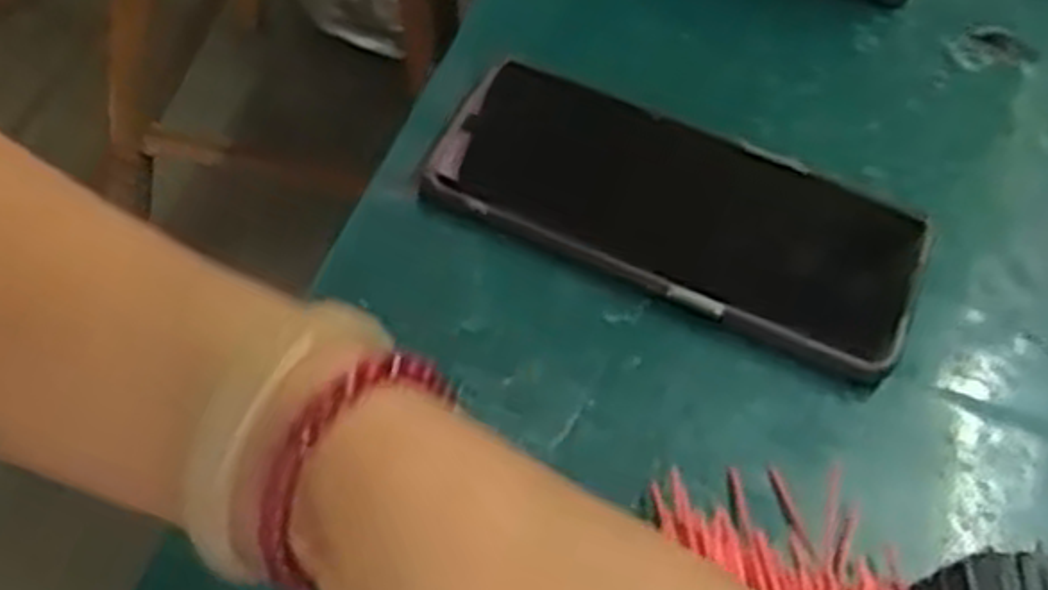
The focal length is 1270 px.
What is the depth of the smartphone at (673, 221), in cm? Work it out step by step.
Edge pixels: (451, 118), (908, 314)
Actual size across the view ~ 17.1 cm
Apparent size = sqrt((908 - 451)**2 + (314 - 118)**2) = 497 px
Depth = focal length * actual size / apparent size = 1270 * 17.1 / 497 = 43.7 cm
